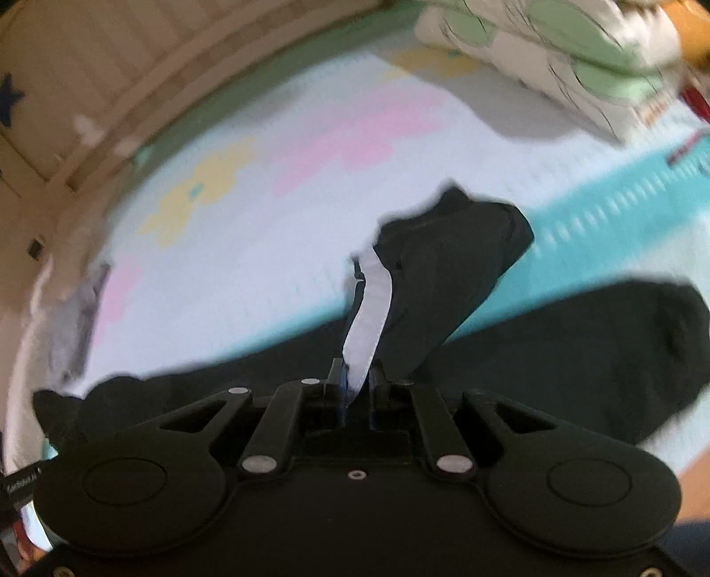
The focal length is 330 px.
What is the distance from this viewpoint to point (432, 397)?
0.088m

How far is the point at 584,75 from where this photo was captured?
253mm

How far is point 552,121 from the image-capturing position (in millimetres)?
328

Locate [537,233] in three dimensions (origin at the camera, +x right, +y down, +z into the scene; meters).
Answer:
(0.157, -0.054, 0.268)

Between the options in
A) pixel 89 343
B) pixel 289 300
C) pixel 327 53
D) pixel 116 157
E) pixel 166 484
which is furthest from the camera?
pixel 116 157

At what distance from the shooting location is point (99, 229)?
84.7 cm

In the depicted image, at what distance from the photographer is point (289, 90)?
699 millimetres

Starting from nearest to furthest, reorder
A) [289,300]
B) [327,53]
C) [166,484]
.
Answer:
1. [166,484]
2. [289,300]
3. [327,53]

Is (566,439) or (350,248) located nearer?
(566,439)

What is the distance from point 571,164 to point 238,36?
1105 mm

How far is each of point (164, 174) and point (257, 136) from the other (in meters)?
0.383

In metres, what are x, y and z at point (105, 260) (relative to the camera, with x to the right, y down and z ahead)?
(-0.690, -0.087, 0.690)

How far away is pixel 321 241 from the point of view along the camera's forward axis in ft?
1.245

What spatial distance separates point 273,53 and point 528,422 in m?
1.235

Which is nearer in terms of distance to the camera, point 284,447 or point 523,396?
point 284,447

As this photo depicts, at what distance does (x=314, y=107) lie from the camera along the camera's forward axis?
1.917 ft

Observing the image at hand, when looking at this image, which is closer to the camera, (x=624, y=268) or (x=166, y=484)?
(x=166, y=484)

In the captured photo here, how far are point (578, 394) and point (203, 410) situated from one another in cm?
23.0

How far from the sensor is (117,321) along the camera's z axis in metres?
0.506

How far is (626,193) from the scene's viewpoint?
24.6cm

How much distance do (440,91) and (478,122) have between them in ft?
0.406

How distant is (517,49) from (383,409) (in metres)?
0.464

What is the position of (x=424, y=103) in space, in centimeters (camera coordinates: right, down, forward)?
(9.4, -29.5, 45.3)
